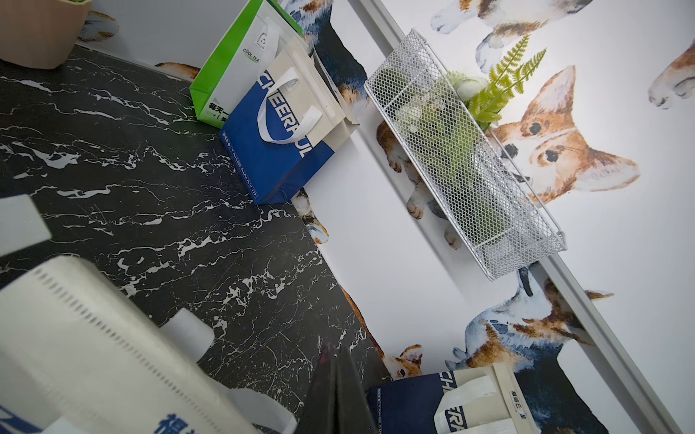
<question>What distance separates point <231, 63> from the camera?</question>
<answer>about 488 mm</answer>
<question>Range to point <602, 242>?</question>
<answer>about 420 mm</answer>
<question>How far into the scene is point <469, 292>, counting from the camera?</question>
<answer>about 531 mm</answer>
<question>Work out how far point <418, 139> is from the camera's viewpoint.</question>
<answer>about 409 mm</answer>
<question>Please report the distance between the lens and point <485, 408>.</question>
<answer>about 388 mm</answer>
